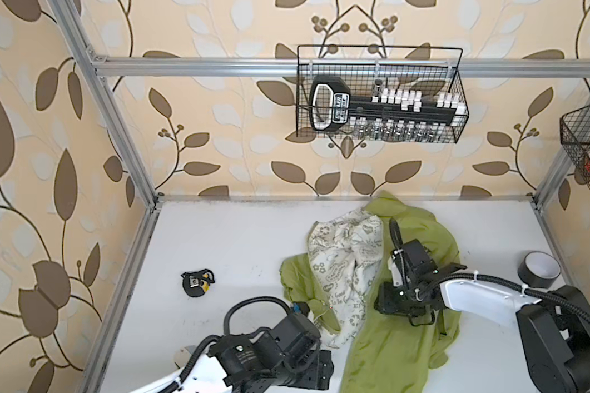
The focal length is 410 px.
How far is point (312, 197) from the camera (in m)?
1.259
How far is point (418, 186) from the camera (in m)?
1.227
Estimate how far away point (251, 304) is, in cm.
75.9
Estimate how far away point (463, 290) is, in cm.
64.9
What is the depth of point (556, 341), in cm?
50.5
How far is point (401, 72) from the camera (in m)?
0.926
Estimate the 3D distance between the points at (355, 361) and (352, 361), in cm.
0.7
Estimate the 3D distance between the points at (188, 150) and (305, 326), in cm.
74.1
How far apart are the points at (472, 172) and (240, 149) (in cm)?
67.1
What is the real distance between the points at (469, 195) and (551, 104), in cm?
33.5
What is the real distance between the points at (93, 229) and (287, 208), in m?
0.505
